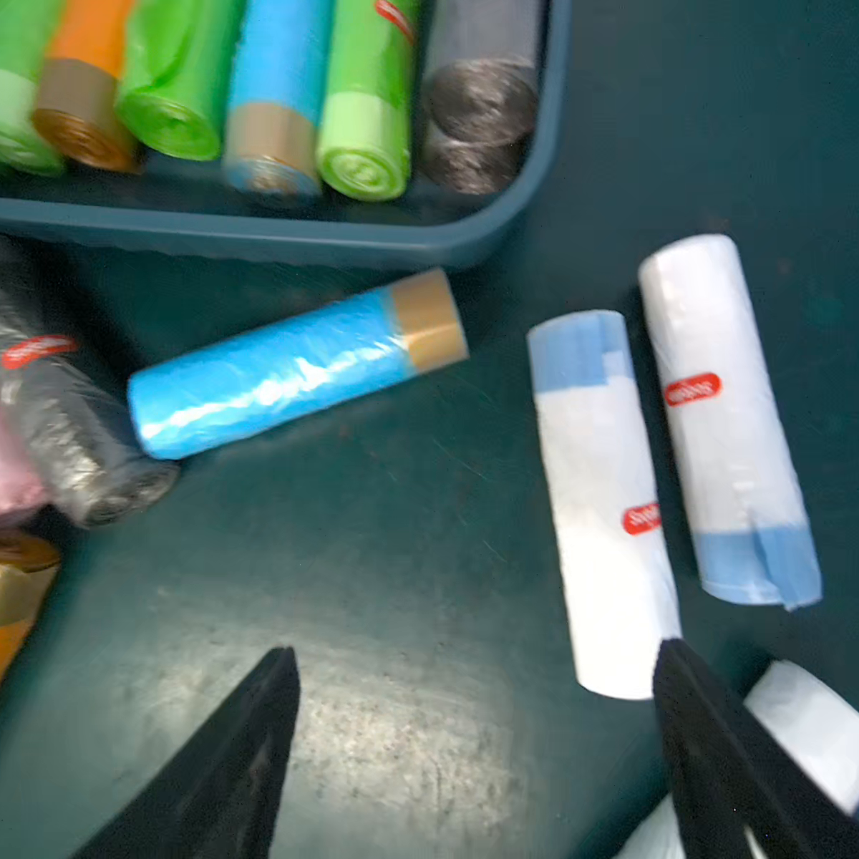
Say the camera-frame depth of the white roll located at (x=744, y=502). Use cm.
19.7
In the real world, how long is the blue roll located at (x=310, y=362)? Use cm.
15.0
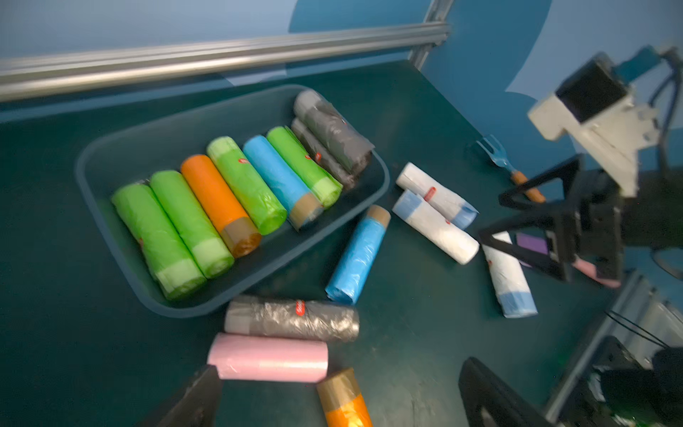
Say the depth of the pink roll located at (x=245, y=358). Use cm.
25.1
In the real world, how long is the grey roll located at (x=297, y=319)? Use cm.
15.0
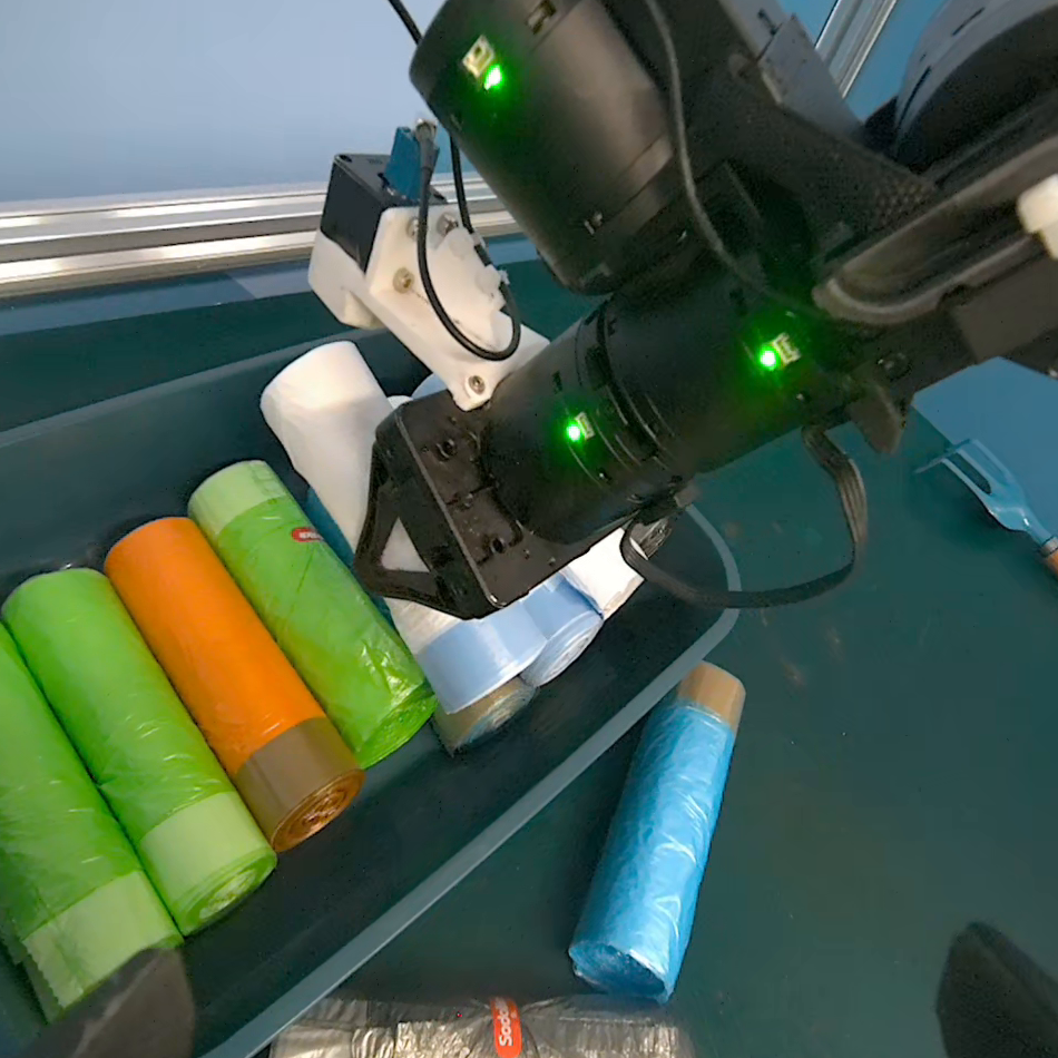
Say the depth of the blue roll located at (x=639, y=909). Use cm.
30.6
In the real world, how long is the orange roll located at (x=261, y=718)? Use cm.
14.4
